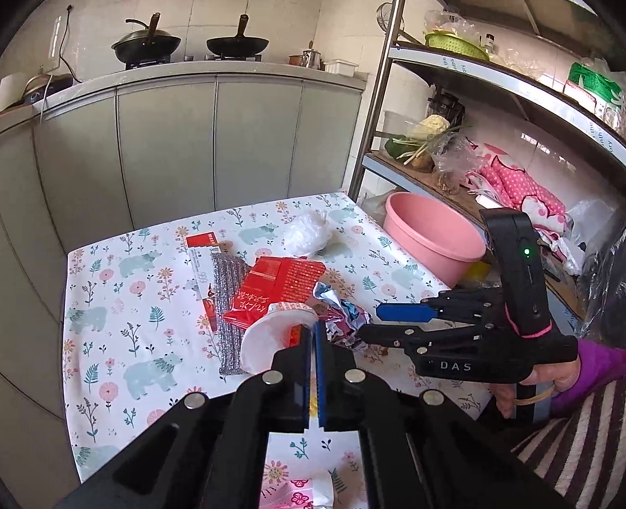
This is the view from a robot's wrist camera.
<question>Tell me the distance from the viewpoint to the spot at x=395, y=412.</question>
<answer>Roughly 2.3 in.</answer>
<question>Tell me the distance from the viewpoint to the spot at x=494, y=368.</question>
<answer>Roughly 4.4 in.</answer>
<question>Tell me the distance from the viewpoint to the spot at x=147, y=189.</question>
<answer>Roughly 33.0 in.</answer>
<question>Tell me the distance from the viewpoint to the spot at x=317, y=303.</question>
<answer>Roughly 9.1 in.</answer>
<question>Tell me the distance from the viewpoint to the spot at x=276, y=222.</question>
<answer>Roughly 15.9 in.</answer>
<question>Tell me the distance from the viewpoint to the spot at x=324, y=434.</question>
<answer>Roughly 6.7 in.</answer>
